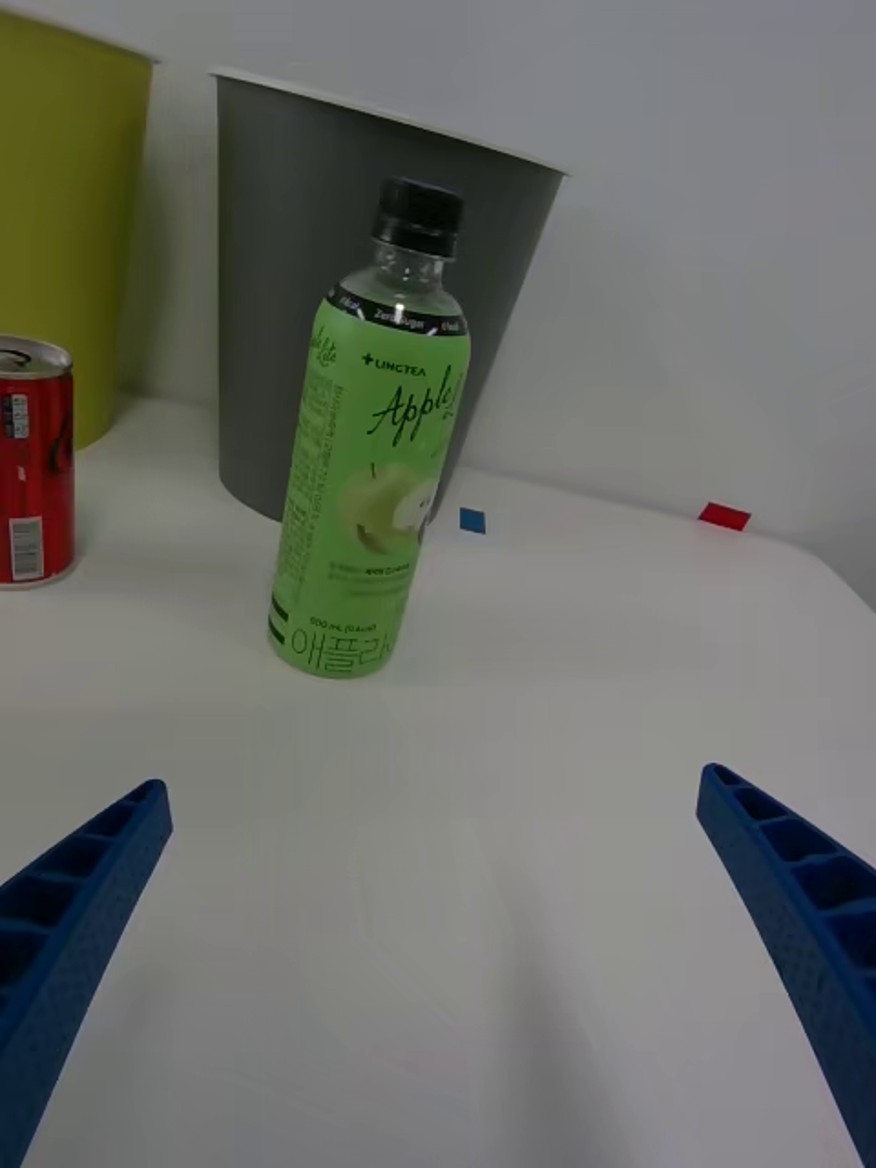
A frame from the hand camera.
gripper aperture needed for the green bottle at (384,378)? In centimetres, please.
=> Roughly 6.0 centimetres.
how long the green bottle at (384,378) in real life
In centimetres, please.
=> Around 20.4 centimetres, longest side.
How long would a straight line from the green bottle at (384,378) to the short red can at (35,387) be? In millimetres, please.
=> Estimated: 149 millimetres.
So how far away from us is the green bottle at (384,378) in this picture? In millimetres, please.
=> 260 millimetres.
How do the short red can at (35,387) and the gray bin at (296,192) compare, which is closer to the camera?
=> The short red can is in front.
